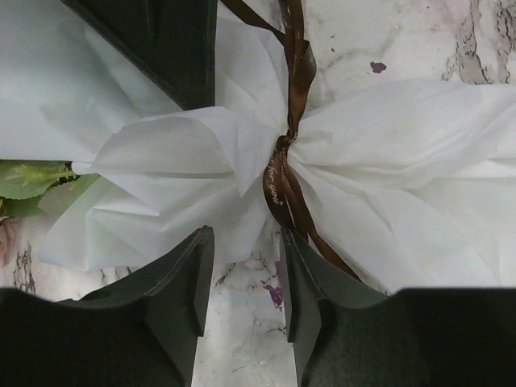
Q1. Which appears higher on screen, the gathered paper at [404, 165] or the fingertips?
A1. the gathered paper at [404, 165]

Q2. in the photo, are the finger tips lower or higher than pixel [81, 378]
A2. higher

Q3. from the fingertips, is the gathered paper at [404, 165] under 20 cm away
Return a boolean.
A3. true

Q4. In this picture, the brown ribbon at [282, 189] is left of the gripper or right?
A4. right

